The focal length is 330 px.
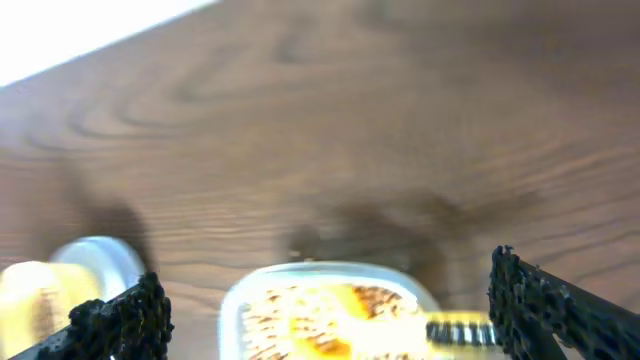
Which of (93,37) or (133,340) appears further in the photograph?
(93,37)

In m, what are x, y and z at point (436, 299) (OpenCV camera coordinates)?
(0.097, 0.099, 0.263)

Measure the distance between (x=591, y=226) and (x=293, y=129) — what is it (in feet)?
0.83

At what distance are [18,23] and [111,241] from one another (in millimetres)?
287

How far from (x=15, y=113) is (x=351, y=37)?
554mm

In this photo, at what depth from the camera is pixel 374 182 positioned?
0.29 m

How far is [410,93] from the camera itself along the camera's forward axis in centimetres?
28.3

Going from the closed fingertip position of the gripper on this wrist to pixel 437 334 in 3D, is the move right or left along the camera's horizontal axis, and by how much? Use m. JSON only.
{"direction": "right", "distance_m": 0.067}

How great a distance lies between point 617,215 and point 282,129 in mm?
275

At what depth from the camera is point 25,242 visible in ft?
1.57

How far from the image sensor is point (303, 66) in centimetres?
32.5

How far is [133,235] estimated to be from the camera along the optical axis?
0.40 meters

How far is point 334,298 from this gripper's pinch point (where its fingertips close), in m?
0.16

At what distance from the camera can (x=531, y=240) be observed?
0.790ft

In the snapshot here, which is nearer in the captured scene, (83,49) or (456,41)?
(456,41)

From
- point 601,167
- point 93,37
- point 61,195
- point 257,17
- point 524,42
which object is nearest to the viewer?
point 601,167

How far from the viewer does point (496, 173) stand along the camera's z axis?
253 mm

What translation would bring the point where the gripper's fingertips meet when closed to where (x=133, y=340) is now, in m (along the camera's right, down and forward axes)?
(-0.045, 0.006, -0.015)

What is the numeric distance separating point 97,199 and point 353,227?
34.9cm

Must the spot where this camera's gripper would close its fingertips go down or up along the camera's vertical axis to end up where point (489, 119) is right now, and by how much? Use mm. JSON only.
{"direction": "up", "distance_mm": 82}

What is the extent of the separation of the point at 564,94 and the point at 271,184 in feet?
0.84

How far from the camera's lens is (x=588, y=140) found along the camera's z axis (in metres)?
0.23

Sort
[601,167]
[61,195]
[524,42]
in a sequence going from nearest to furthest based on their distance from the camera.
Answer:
1. [601,167]
2. [524,42]
3. [61,195]

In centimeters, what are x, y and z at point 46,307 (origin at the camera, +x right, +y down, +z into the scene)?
(-30.8, 14.8, 36.7)

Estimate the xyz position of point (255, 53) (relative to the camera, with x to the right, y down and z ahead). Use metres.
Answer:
(-0.066, -0.134, 0.348)

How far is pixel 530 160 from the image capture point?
24.5 centimetres
